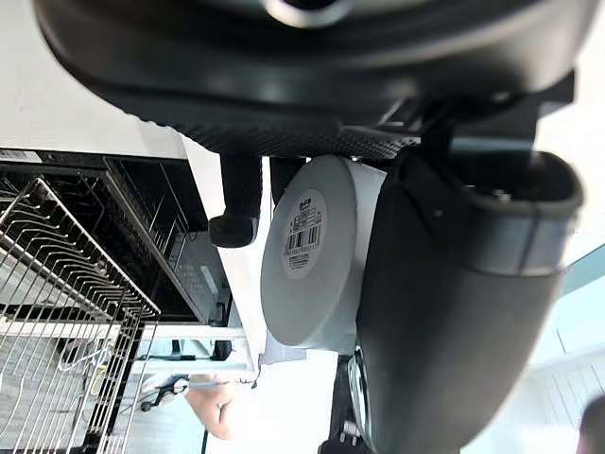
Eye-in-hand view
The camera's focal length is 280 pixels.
measured depth of point (300, 334) (centimetres): 8.3
viewer distance to point (273, 43) (centimetres): 4.1
relative depth point (146, 200) wrt point (356, 376) (centimetres): 29.3
